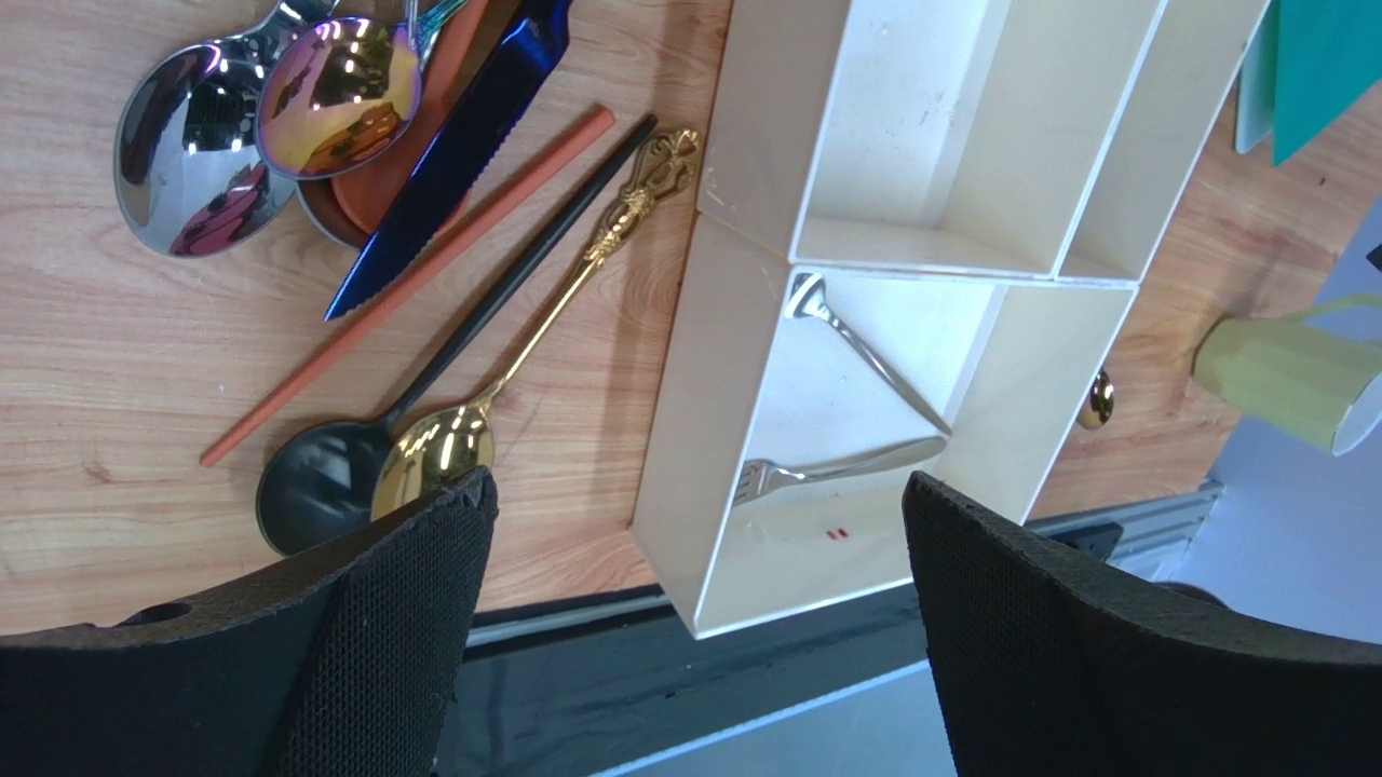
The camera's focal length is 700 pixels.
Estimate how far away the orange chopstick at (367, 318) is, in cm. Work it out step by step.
Real span ≈ 18.8 cm
Edge pixels: (199, 461), (610, 112)
Span in pixels = sqrt((610 - 199)^2 + (461 - 112)^2) = 539 px
Distance = focal length * real span / span in pixels = 700 * 18.8 / 539 = 24.4 cm
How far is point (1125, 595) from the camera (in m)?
0.084
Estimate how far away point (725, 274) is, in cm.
27.4
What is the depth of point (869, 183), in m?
0.326
